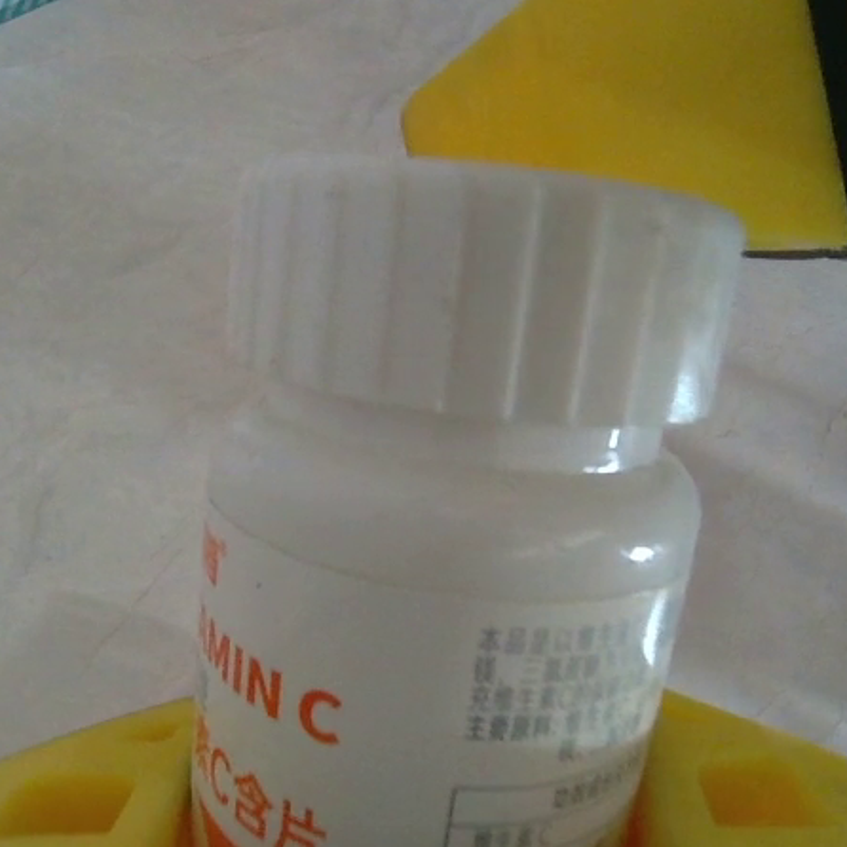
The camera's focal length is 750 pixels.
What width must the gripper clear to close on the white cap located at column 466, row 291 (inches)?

Maybe 0.6 inches.

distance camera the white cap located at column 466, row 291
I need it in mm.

About 45 millimeters.

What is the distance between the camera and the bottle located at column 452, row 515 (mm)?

48 millimeters.

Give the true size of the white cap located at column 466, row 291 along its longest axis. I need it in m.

It's about 0.036 meters long.

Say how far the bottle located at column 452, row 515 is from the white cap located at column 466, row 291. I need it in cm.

Close to 1.4 centimeters.

